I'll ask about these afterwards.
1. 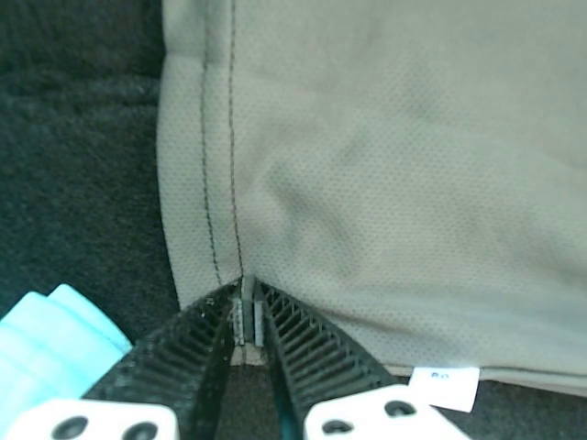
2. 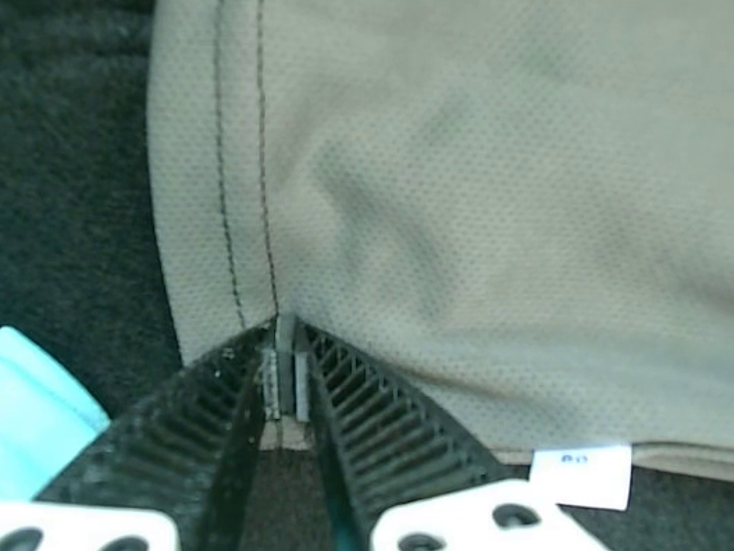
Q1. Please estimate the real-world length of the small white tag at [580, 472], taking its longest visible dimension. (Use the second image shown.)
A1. 25 mm.

